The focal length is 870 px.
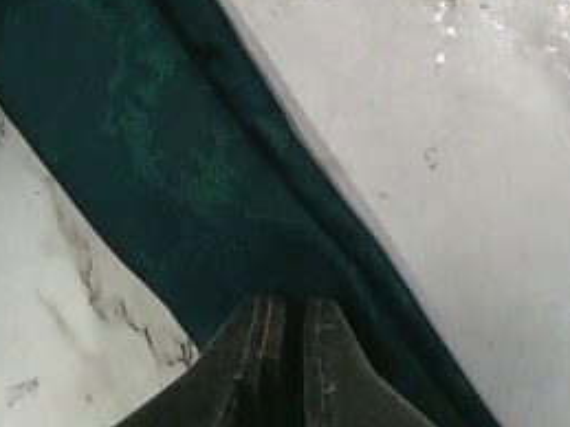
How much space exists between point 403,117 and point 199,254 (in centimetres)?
4.5

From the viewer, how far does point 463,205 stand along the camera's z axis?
145mm

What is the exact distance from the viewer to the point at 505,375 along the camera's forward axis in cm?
14.5

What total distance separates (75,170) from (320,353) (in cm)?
7.5

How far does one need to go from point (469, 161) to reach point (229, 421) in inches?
2.82

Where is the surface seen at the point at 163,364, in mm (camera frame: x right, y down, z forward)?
(-23, 29, 167)

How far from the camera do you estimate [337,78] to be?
0.494 ft

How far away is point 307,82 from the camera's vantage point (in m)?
0.152

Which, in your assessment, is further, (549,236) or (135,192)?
(135,192)

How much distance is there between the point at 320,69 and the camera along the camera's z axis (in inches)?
5.96

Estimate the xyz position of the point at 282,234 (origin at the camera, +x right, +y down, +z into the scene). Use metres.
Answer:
(0.000, 0.004, 0.152)

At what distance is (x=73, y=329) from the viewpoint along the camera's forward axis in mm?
174

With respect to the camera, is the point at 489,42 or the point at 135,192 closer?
the point at 489,42

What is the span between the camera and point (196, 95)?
0.507 feet

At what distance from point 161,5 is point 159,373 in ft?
0.227

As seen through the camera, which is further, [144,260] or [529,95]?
[144,260]

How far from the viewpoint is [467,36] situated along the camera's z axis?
0.142 meters

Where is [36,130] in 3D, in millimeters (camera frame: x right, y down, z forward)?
(-48, -16, 170)

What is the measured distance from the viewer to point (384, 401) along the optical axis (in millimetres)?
95

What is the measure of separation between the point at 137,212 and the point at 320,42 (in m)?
0.046

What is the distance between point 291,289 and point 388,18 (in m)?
0.050
